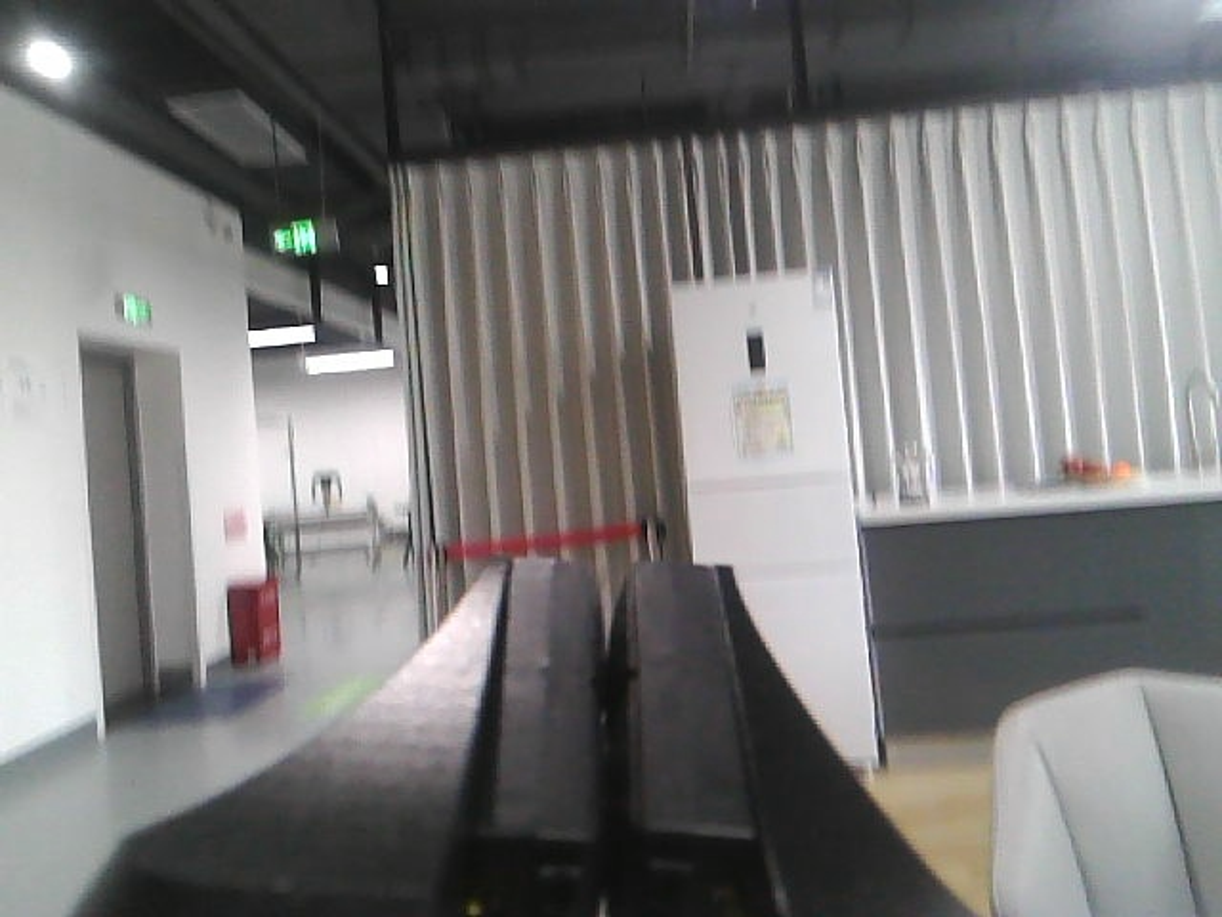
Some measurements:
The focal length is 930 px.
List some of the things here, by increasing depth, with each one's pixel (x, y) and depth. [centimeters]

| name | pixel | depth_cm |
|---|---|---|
| light grey chair | [1108, 789] | 105.1 |
| white refrigerator | [768, 474] | 319.9 |

